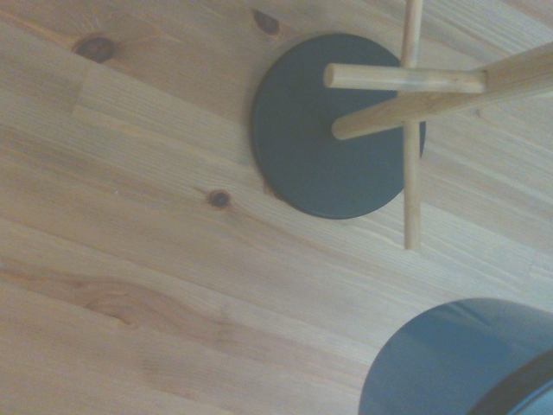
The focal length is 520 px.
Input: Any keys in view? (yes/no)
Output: No
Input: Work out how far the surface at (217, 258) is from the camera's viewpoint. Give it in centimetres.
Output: It's about 44.7 cm away.
